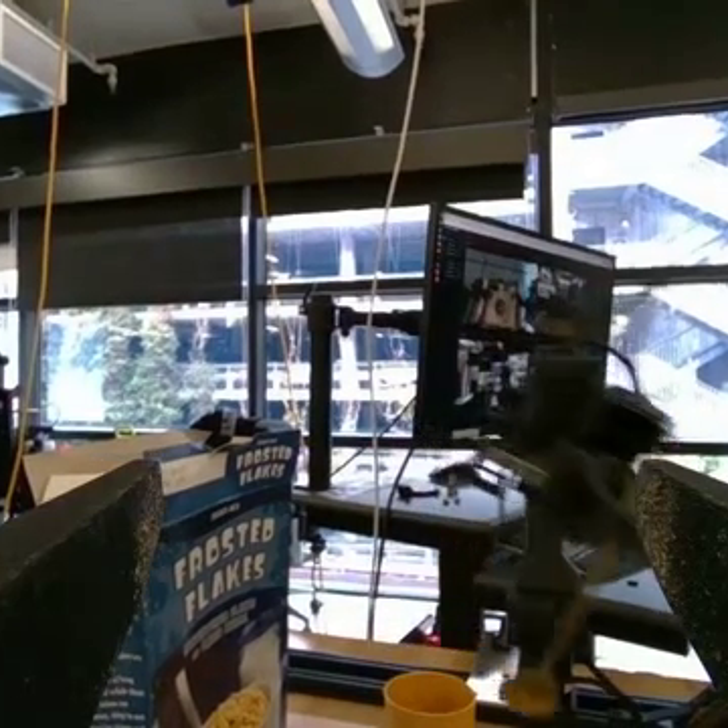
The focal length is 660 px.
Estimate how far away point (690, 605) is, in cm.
9.2
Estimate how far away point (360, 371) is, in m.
3.079
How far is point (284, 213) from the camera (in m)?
3.435
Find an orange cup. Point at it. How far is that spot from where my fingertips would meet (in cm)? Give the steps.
Where the fingertips would meet: pixel (394, 485), depth ≈ 11.0 cm
Orange cup: pixel (429, 696), depth ≈ 58.4 cm
Ahead = object depth - fingertip depth = 58.4 - 11.0 = 47.4 cm
Right of the fingertips ≈ 7.6 cm
Down from the fingertips ≈ 27.3 cm
Total distance = sqrt(ahead^2 + right^2 + down^2) = sqrt(47.4^2 + 7.6^2 + 27.3^2) = 55.2 cm
